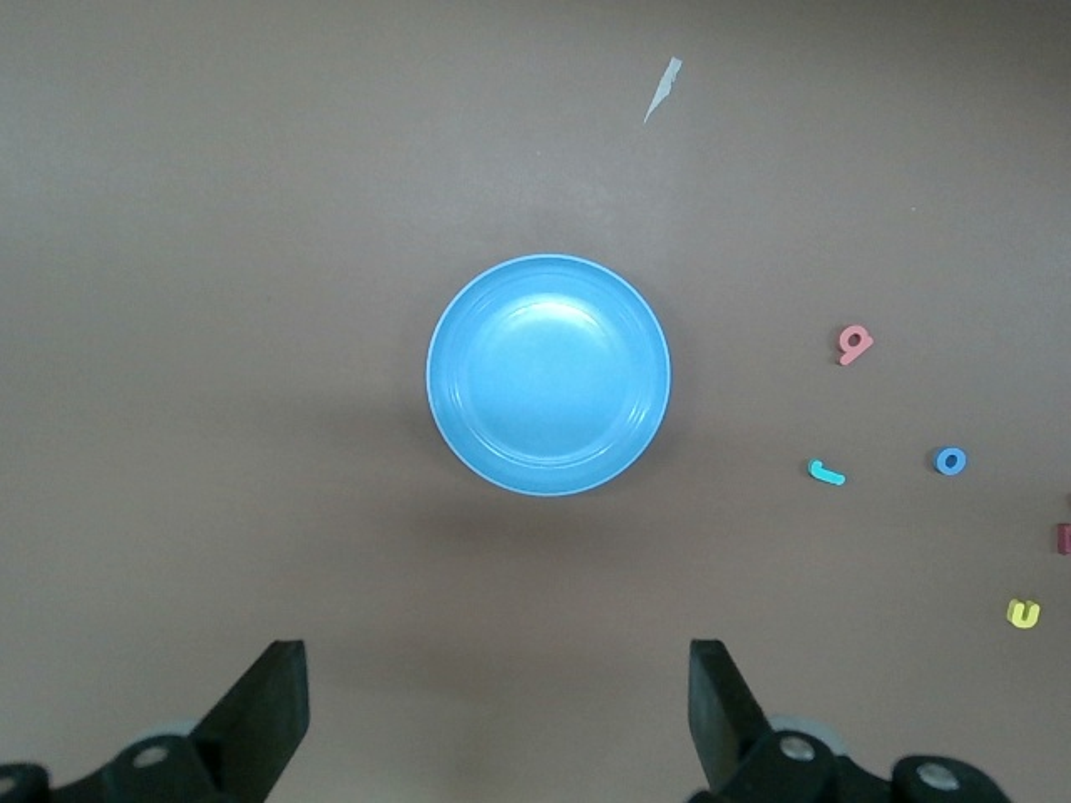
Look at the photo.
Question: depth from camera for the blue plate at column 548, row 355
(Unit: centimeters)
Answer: 53.9 cm

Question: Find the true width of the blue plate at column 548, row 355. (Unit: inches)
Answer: 7.7 in

